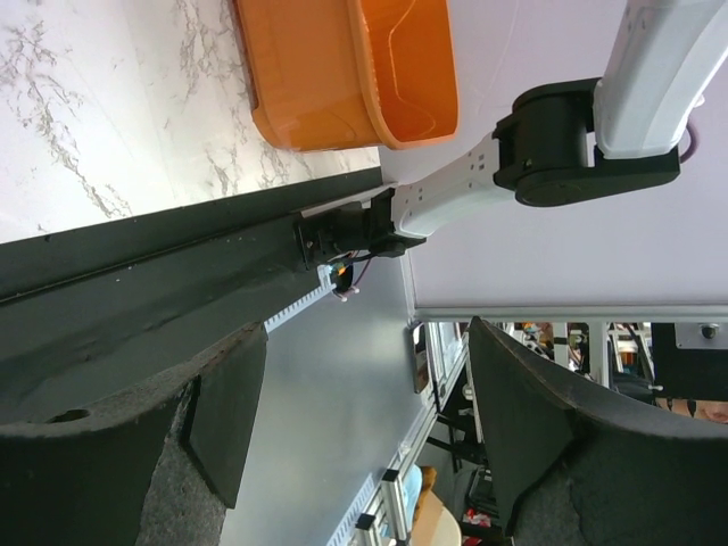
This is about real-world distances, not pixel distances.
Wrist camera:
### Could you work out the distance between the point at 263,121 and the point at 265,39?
Best guess: 89 millimeters.

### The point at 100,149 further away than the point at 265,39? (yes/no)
No.

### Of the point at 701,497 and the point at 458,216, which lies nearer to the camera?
the point at 701,497

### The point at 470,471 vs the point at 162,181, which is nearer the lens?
Pretty sure it's the point at 162,181.

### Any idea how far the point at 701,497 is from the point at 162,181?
Just about 449 millimeters.

